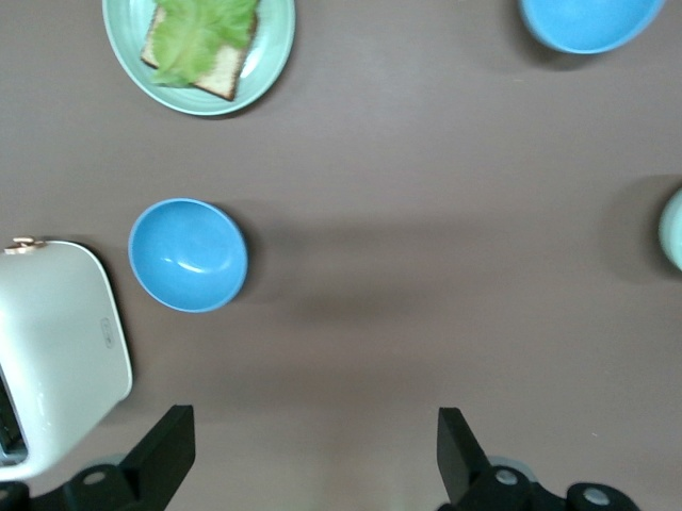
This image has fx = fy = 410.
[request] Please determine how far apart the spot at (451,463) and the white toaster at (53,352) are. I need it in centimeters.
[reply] I get 44.2 centimeters.
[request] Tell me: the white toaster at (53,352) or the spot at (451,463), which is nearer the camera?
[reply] I'd say the spot at (451,463).
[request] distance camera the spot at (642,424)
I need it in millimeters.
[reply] 569 millimeters, roughly.
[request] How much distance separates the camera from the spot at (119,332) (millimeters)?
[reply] Maybe 536 millimeters.
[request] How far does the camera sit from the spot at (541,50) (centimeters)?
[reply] Its depth is about 44.6 centimeters.
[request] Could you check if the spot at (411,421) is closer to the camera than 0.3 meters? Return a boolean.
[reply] False
